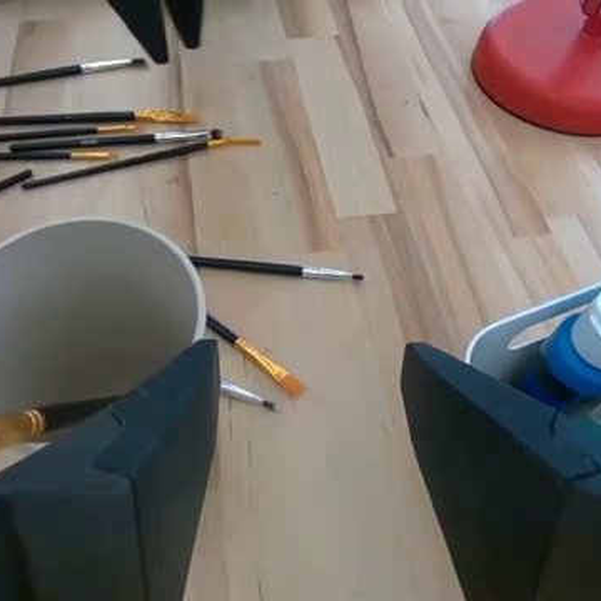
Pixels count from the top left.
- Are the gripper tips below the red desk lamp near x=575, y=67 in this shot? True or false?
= True.
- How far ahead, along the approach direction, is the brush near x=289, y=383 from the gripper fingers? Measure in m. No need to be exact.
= 0.16
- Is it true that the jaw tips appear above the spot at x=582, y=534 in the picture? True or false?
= True.
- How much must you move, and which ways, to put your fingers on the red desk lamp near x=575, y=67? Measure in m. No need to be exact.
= 0.22 to the right, then 0.08 up, then 0.34 forward
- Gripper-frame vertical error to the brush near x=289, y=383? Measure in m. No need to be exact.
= 0.09 down
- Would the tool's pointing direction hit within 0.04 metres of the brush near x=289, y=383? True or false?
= False.
